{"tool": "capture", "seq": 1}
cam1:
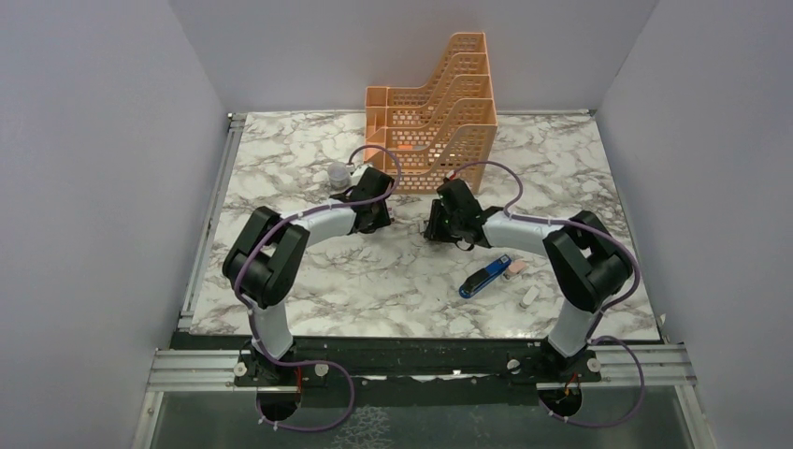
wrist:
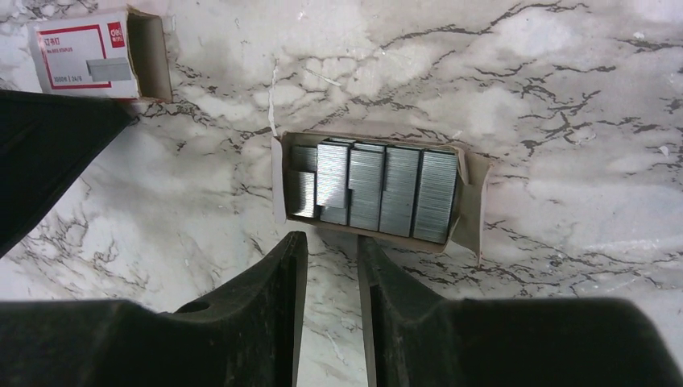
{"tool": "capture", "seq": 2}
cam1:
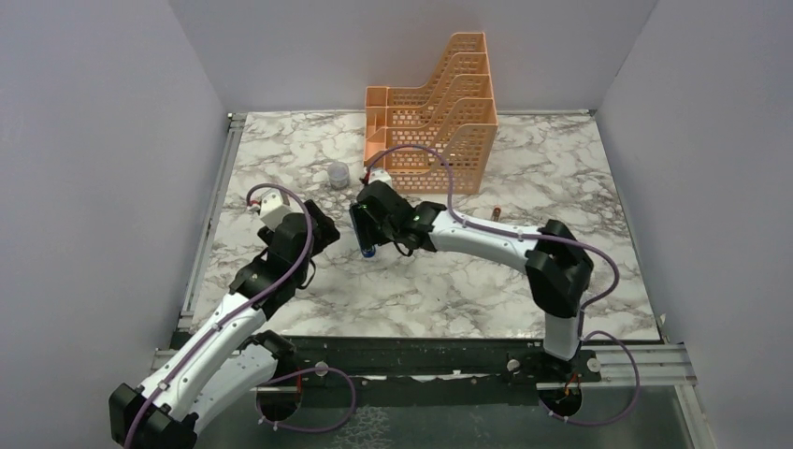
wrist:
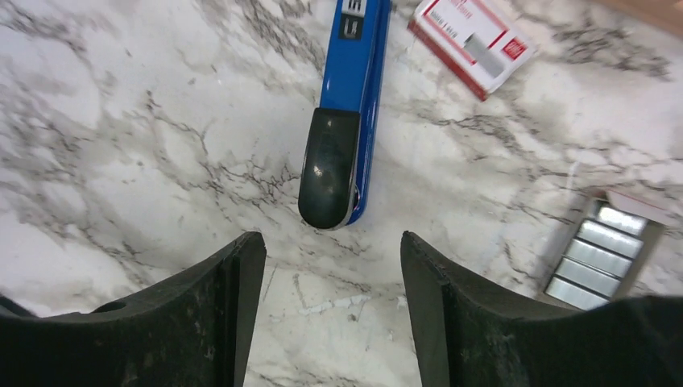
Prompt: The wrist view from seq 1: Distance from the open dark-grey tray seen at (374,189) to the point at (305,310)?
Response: about 0.079 m

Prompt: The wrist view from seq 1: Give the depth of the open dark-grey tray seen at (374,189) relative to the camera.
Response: about 0.136 m

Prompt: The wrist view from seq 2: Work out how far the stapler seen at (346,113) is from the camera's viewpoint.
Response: about 0.184 m

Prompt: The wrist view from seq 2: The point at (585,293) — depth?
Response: about 0.216 m

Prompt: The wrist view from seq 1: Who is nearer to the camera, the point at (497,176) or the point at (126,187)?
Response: the point at (497,176)

